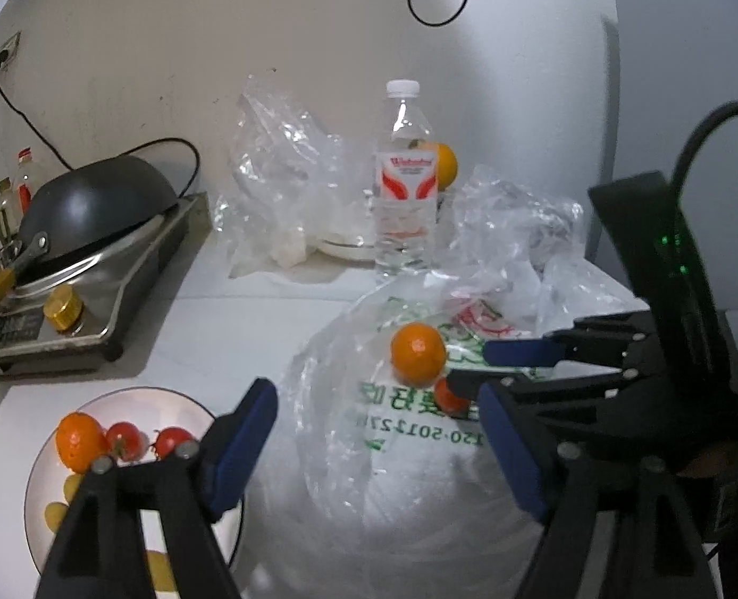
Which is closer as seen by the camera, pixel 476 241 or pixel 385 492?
pixel 385 492

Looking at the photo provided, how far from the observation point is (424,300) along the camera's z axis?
27.3 centimetres

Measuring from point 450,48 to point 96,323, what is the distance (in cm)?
71.6

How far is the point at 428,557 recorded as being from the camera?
13.0cm

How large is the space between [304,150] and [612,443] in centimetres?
31.7

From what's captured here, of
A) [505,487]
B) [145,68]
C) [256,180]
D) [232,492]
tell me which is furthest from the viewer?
[145,68]

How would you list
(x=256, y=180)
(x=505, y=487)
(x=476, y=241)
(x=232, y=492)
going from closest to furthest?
(x=232, y=492), (x=505, y=487), (x=476, y=241), (x=256, y=180)

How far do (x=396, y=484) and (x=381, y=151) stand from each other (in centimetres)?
27.0

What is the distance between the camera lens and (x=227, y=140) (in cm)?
52.0

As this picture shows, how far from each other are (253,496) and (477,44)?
0.783m

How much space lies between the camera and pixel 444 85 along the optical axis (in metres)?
0.539

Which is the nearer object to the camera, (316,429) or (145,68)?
(316,429)

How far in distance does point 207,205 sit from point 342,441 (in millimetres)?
561

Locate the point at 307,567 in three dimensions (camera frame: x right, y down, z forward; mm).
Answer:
(-33, 138, 124)

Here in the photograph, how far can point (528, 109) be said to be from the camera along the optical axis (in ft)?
1.917

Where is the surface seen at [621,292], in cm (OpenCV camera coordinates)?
(35.4, -1.1, 35.8)

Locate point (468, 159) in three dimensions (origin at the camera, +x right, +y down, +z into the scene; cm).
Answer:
(21.1, -29.9, 63.0)

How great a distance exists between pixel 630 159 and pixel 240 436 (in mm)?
697

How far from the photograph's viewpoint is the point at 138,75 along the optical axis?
0.395m

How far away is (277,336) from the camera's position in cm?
30.0

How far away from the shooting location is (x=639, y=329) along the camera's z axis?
131mm

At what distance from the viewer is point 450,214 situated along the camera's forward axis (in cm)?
30.0

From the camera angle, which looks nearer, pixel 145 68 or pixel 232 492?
pixel 232 492
